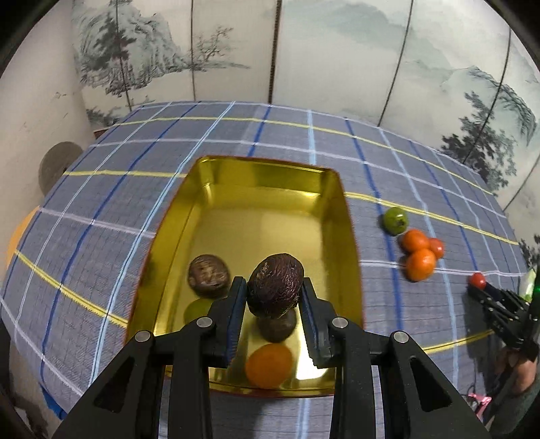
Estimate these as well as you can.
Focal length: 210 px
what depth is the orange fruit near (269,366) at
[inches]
5.0 in

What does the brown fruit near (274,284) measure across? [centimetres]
2.8 cm

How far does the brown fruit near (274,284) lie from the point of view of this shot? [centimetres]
10.6 cm

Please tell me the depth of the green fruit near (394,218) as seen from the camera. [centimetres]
23.0 cm

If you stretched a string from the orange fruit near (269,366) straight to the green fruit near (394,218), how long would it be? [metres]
0.221 m

